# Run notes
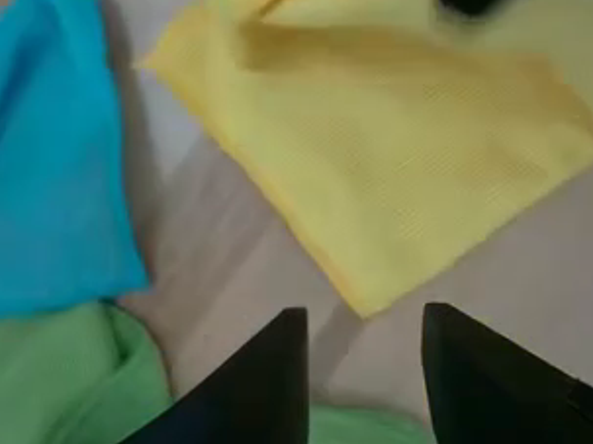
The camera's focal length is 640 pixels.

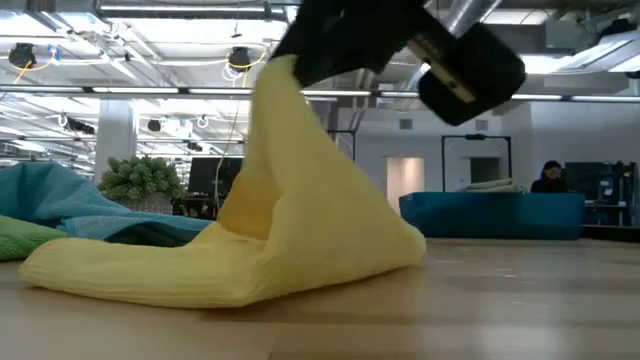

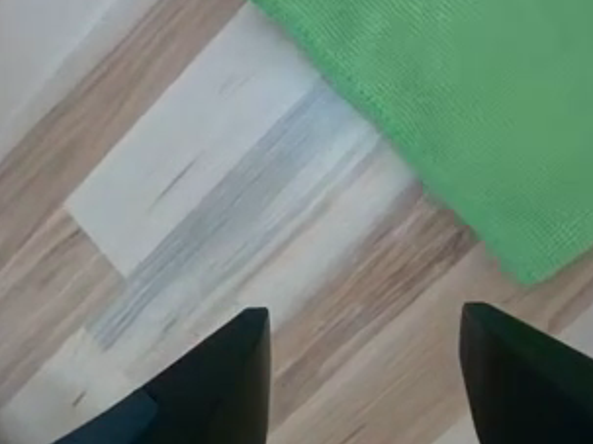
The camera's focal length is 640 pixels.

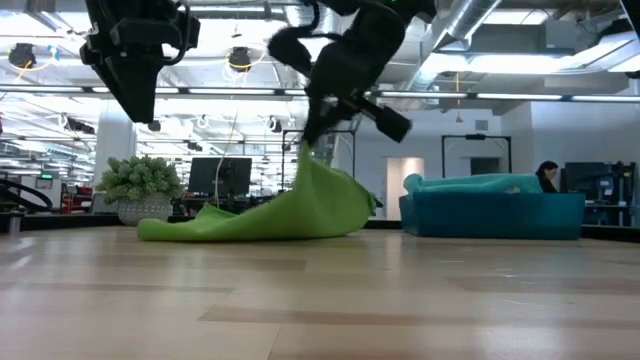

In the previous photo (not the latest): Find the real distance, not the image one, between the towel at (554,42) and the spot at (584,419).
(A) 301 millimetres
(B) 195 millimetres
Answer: (B) 195 millimetres
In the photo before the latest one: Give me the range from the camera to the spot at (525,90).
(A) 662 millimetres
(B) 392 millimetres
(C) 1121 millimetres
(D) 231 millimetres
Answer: (D) 231 millimetres
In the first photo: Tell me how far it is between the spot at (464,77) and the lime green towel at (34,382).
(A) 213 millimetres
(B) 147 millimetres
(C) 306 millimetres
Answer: (A) 213 millimetres
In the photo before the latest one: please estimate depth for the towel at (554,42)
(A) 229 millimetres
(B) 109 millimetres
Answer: (A) 229 millimetres
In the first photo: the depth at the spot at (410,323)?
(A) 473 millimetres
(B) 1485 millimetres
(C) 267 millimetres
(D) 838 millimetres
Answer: (C) 267 millimetres
